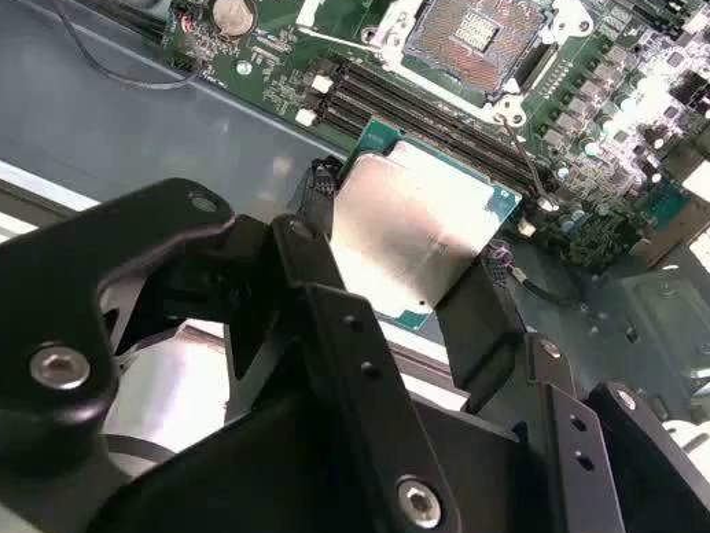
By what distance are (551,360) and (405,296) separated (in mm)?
53

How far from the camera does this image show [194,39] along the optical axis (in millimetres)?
285

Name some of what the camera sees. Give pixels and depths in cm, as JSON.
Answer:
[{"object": "coin battery", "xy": [234, 13], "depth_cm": 27.1}]

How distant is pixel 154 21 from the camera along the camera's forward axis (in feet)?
0.968

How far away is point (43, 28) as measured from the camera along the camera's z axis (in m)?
0.259

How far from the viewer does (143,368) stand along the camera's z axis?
0.405 meters

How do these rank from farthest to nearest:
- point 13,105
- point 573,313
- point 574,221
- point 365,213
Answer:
point 574,221 > point 573,313 > point 13,105 > point 365,213

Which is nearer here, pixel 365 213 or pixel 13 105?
pixel 365 213

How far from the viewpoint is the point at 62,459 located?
6.2cm

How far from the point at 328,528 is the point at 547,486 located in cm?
3.5

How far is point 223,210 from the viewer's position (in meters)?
0.109

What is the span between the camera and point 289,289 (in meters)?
0.097

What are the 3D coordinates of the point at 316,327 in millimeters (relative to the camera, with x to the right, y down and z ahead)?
(-6, 10, 86)

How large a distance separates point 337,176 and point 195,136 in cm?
12.9

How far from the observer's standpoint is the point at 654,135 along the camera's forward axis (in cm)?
30.3

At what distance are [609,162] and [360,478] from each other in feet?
1.003

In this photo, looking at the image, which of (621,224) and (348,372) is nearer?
(348,372)

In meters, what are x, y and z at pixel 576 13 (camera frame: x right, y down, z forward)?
(0.111, -0.127, 0.269)
